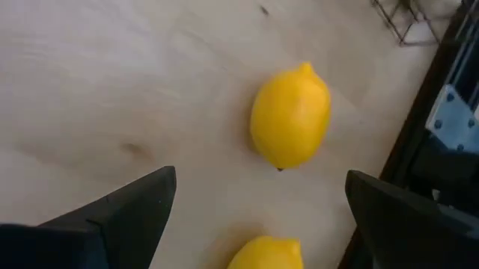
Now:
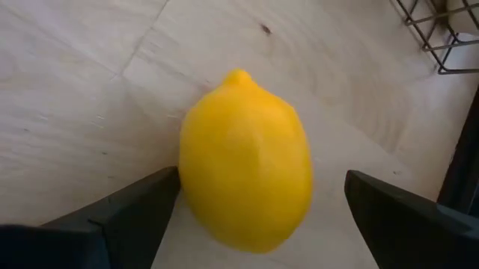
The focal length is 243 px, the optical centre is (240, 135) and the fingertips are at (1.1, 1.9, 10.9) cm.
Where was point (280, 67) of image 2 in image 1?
[275, 41]
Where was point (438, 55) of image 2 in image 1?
[399, 31]
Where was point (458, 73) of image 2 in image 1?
[416, 46]
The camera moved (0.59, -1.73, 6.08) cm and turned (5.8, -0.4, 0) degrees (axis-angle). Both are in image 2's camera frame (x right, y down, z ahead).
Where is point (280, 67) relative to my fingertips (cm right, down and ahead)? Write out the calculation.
In image 1: (275, 41)
Lens distortion: small
Corrected for the turn = (275, 41) rotated by (-5.8, 0.4, 0) degrees = (276, 68)
Parallax in x = 276 − 280 = -4 px, too small to triangulate
Depth ≈ 13.9 cm
Right of the camera = (x − centre x) × depth / focal length = (280 − 240) × 13.9 / 243 = 2.3 cm
Down from the camera = (y − centre y) × depth / focal length = (67 − 135) × 13.9 / 243 = -3.9 cm
Offset = (right, down, depth) − fingertips = (2.3, -3.9, 13.9) − (1.1, 1.9, 10.9) = (1.2, -5.8, 3.0) cm
Between the fingers? no
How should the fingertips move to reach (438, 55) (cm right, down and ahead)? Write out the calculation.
In image 1: (399, 31)
Lens distortion: small
Corrected for the turn = (399, 31) rotated by (-5.8, 0.4, 0) degrees = (396, 59)
Parallax in x = 396 − 438 = -42 px
Pixels from centre = 396 − 240 = 156 px
Depth = (focal length × move right − pixels from centre × move ahead) / parallax = (243 × 0.59 − 156 × 6.08) / (-42) = (143.37 − 948.48) / (-42) = -805.11 / (-42) = 19.2 cm
Right of the camera ≈ 15.8 cm
Down from the camera ≈ -6.4 cm
Offset = (right, down, depth) − fingertips = (15.8, -6.4, 19.2) − (1.1, 1.9, 10.9) = (14.7, -8.3, 8.3) cm
Between the fingers? no
